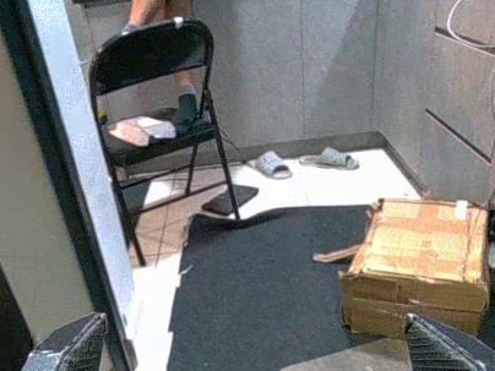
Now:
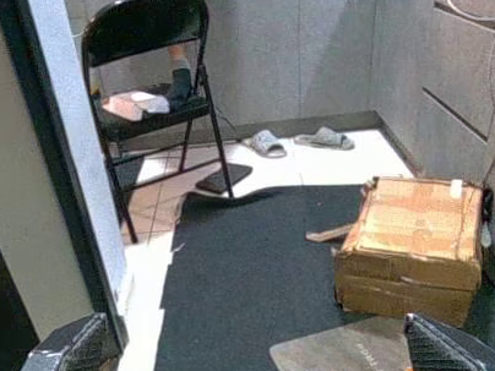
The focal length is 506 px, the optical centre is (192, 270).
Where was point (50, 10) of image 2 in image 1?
[59, 45]
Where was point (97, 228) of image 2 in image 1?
[106, 254]
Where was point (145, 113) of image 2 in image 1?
[151, 138]
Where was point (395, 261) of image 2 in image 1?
[402, 283]
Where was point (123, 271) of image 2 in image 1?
[131, 293]
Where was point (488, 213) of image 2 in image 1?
[494, 234]
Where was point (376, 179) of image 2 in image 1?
[381, 201]
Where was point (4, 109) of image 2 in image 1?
[15, 142]
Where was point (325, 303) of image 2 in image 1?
[333, 324]
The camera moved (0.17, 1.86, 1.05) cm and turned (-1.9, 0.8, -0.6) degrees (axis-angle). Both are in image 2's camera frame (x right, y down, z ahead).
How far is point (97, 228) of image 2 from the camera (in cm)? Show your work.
In image 1: (106, 254)
Lens distortion: small
With the camera's turn undone = (106, 254) rotated by (1.9, -0.8, 0.6) degrees = (99, 236)
Parallax in y = 236 − 228 = 8 px, too small to triangulate
Depth by eye ≈ 115.6 cm
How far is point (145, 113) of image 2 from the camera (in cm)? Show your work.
In image 1: (151, 138)
Lens distortion: small
With the camera's turn undone = (151, 138) rotated by (1.9, -0.8, 0.6) degrees = (145, 119)
Parallax in y = 119 − 113 = 6 px, too small to triangulate
Depth by eye ≈ 153.1 cm
